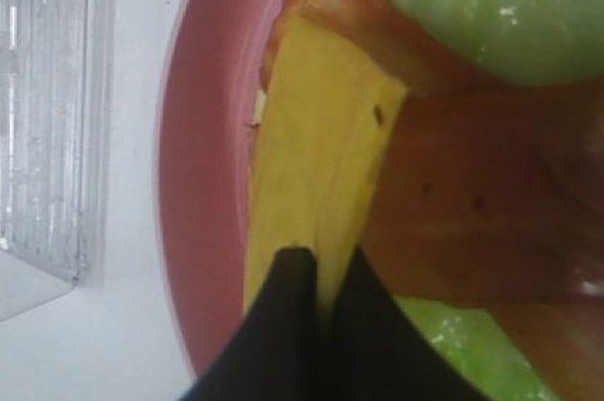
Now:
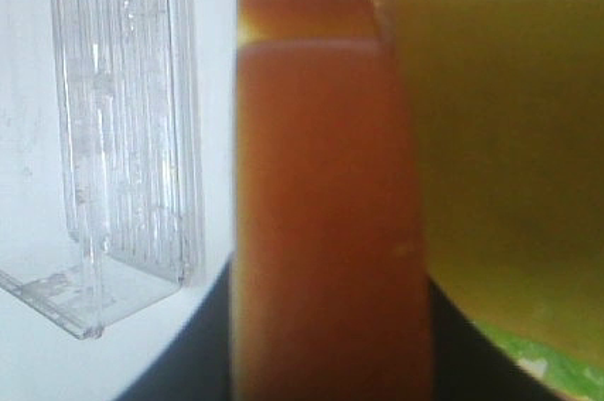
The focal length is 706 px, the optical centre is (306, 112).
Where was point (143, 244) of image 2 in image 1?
[37, 238]
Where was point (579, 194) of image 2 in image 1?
[514, 230]
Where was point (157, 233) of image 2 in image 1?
[53, 227]
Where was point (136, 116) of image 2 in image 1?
[41, 99]
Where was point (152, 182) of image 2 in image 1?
[52, 172]
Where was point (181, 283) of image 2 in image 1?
[75, 283]
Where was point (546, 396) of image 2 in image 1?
on the gripper
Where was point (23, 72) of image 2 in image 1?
out of view
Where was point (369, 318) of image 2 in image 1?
moved
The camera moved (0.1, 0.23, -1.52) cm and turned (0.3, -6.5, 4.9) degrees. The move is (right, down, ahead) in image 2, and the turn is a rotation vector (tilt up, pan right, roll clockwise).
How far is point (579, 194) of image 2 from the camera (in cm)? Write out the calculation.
In image 1: (514, 230)
Lens distortion: small
With the camera's turn undone = (514, 230) rotated by (-0.3, 6.5, -4.9) degrees = (615, 216)
Shift in x = 615 - 579 = 36 px
Pixels from centre = 615 - 306 = 309 px
Depth = (focal length * move right - pixels from centre * move ahead) / shift = (706 * 0.1 - 309 * (-1.52)) / 36 = (70.6 - (-469.68)) / 36 = 540.28 / 36 = 15.0 cm
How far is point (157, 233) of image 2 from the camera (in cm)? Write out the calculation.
In image 1: (53, 227)
Lens distortion: small
With the camera's turn undone = (53, 227) rotated by (-0.3, 6.5, -4.9) degrees = (150, 244)
Shift in y = 244 - 233 = 11 px
Pixels from centre = 244 - 112 = 132 px
Depth = (focal length * move down - pixels from centre * move ahead) / shift = (706 * 0.23 - 132 * (-1.52)) / 11 = (162.38 - (-200.64)) / 11 = 363.02 / 11 = 33.0 cm
